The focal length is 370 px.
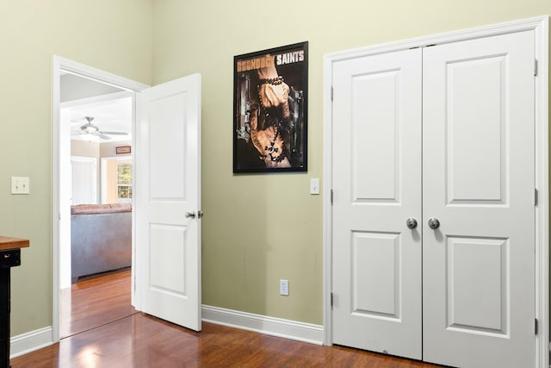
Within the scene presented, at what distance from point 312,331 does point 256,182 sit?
1.20m

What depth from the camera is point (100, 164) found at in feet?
36.4

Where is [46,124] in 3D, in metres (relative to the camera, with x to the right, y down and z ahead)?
(-1.66, -0.43, 2.65)

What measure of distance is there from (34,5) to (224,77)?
142 centimetres

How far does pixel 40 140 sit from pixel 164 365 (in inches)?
70.2

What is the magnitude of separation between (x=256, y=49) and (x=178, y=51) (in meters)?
0.85

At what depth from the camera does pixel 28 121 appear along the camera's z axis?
2545 mm

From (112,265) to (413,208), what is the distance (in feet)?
13.7

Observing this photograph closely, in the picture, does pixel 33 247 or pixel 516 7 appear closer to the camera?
pixel 516 7

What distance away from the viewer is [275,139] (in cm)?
285

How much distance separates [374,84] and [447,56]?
0.47 meters

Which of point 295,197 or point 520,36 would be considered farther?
point 295,197

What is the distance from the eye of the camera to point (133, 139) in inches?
137

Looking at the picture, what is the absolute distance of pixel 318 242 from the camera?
2.68m

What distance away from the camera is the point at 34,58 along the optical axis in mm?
2578

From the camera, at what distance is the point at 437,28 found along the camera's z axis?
2354 mm

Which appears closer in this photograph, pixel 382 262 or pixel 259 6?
pixel 382 262

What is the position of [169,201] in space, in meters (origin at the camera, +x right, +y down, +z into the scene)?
(-0.89, 0.14, 3.07)

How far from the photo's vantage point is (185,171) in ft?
9.58

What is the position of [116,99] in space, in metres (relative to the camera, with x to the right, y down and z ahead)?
(-1.57, -0.83, 3.62)

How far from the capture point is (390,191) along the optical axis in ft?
8.06
